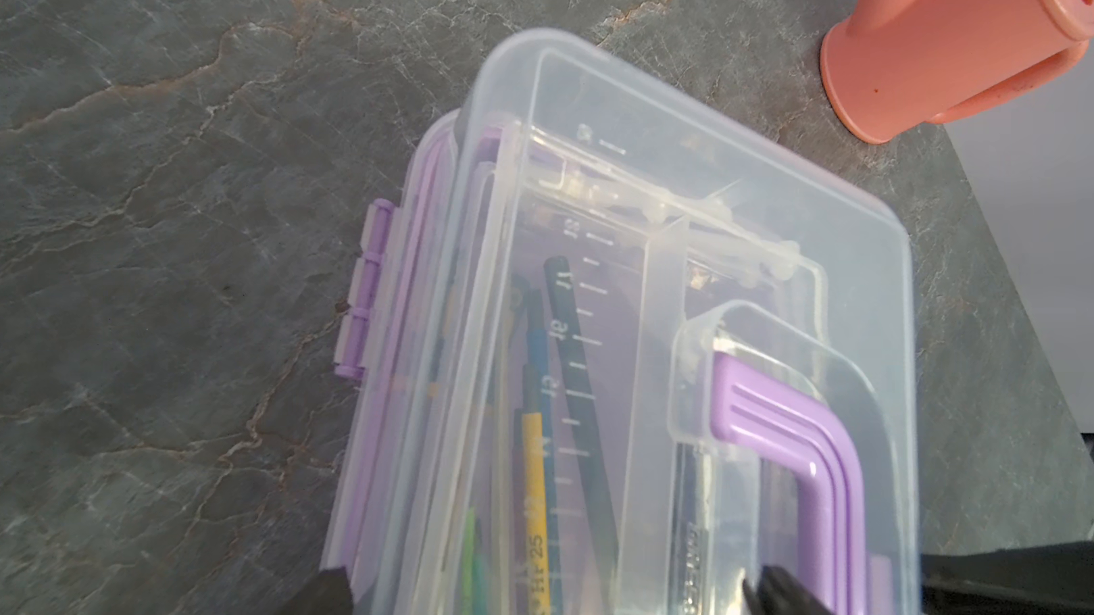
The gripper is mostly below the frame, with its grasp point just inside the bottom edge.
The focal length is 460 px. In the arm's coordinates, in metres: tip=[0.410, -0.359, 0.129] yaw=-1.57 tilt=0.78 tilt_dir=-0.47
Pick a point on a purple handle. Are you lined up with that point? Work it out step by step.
Purple handle: pixel (767, 419)
Where the gripper would land if lowered straight down: (433, 516)
Error right in the image ≈ 0.046 m
Error up in the image ≈ 0.034 m
Image right, in the arm's axes = (cos(yaw), sin(yaw)) = (cos(-1.57), sin(-1.57)) = (0.001, -1.000)
Image up, in the arm's axes = (-sin(yaw), cos(yaw)) = (1.000, 0.001)
Move = error right * image right + error up * image up = 0.046 * (0.001, -1.000) + 0.034 * (1.000, 0.001) = (0.034, -0.046) m
Goal = tip + move = (0.410, -0.359) + (0.034, -0.046) = (0.444, -0.405) m
Length of the move = sqrt(0.034^2 + (-0.046)^2) = 0.057 m
Lined up (within 0.02 m)? 0.057 >= 0.02, so no
